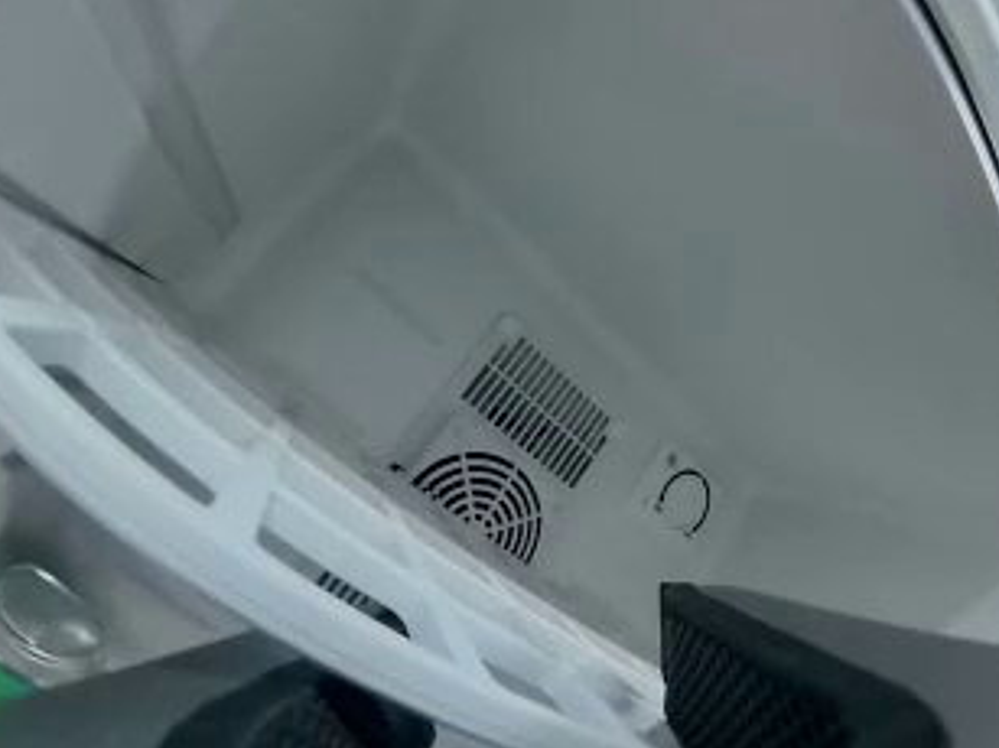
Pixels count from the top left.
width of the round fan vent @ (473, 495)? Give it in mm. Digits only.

39

